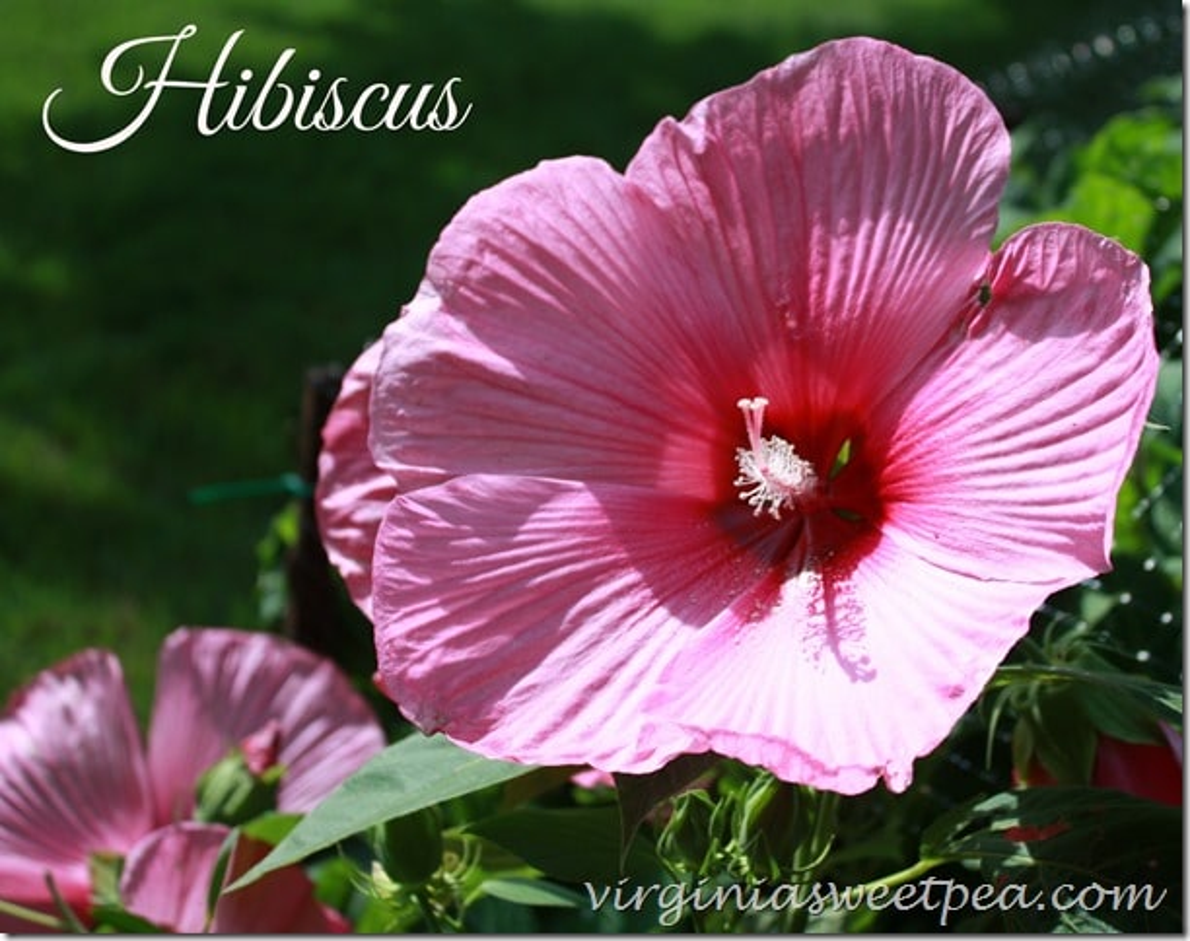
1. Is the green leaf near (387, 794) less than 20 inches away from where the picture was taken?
no
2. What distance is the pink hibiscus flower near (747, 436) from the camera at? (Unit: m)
0.659
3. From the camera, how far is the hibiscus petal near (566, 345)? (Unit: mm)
632
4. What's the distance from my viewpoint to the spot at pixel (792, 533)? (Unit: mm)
652
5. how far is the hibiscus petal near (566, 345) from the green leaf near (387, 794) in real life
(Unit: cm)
11.4
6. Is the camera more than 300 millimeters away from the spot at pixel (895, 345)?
yes
